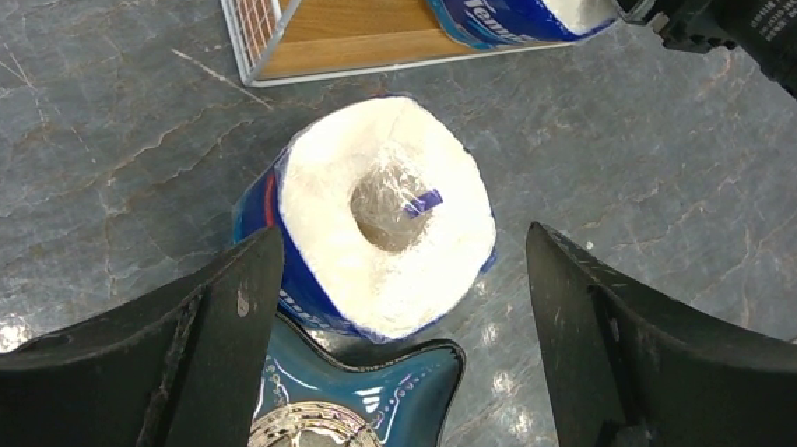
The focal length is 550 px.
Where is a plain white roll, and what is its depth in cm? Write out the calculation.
Position in the image: (383, 148)
Endpoints: (330, 116), (450, 308)
Size in pixels = sqrt((450 - 330)^2 + (308 - 116)^2) = 226 px
Real size ≈ 10.2 cm
Depth = focal length * real size / size in pixels = 550 * 10.2 / 226 = 24.8 cm
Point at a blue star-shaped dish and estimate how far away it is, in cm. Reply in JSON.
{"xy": [378, 416], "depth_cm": 32.6}
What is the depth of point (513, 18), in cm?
32.9
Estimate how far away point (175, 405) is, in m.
0.080
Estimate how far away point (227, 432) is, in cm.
10.3
